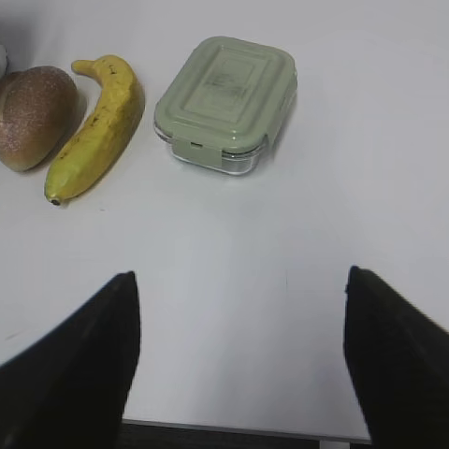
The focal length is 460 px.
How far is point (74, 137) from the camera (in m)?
0.414
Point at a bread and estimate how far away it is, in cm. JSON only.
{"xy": [33, 116], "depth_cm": 40.1}
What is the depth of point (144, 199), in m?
0.416
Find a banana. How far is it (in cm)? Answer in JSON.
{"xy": [99, 123], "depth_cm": 42.0}
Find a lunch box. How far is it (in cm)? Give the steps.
Pixel: (225, 103)
Edge pixels: (175, 77), (282, 130)
Apparent span = sqrt((282 - 175)^2 + (130 - 77)^2) = 119 px
True span: about 11.1 cm
Distance = focal length * true span / apparent span = 460 * 11.1 / 119 = 42.9 cm
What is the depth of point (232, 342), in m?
0.343
